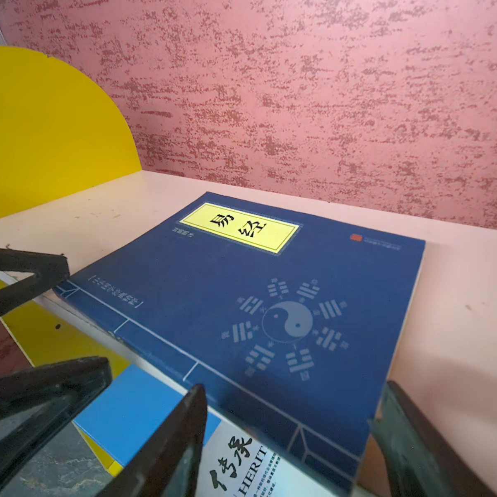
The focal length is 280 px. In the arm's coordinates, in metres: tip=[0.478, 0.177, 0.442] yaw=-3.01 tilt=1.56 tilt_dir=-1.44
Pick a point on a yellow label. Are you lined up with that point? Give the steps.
Yellow label: pixel (242, 227)
Going straight down, the gripper lands at: (292, 413)
Error right in the picture ≈ -0.036 m
Error up in the picture ≈ 0.124 m
Picture right, in the arm's axes = (cos(yaw), sin(yaw)) = (cos(-3.01), sin(-3.01)) = (-0.991, -0.131)
Picture up, in the arm's axes = (-sin(yaw), cos(yaw)) = (0.131, -0.991)
Move = error right * picture right + error up * picture up = -0.036 * (-0.991, -0.131) + 0.124 * (0.131, -0.991) = (0.052, -0.118) m
Goal = tip + move = (0.478, 0.177) + (0.052, -0.118) = (0.530, 0.059) m
Distance to move = sqrt(0.052^2 + (-0.118)^2) = 0.129 m
Lined up (within 0.02 m)? 0.129 >= 0.02, so no
